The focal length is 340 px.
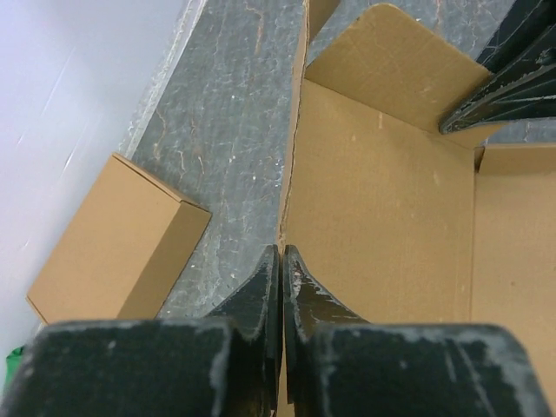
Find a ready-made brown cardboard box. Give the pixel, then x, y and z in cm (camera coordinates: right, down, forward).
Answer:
[113, 243], at (-23.6, 5.0, 46.8)

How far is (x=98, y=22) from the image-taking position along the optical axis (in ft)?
1.649

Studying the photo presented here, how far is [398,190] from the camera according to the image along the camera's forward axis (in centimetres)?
23.3

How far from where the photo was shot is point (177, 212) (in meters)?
0.437

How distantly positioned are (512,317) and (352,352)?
355 mm

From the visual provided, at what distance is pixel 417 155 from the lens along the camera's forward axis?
0.804 feet

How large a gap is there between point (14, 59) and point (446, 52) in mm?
512

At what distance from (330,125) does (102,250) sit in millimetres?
401

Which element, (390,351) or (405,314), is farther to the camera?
(405,314)

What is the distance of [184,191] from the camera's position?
0.525m

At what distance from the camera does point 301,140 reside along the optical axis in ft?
0.654

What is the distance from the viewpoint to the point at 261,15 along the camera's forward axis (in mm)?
560

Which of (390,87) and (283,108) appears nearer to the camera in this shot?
(390,87)

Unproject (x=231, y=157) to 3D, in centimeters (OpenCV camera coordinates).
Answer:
(-7.7, -7.5, 50.4)

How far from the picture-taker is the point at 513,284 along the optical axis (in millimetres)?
314

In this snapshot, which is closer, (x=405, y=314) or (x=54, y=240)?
(x=405, y=314)

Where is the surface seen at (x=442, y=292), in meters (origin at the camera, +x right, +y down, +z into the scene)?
(0.118, 0.063, 0.250)

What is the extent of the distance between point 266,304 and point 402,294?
17.0 centimetres
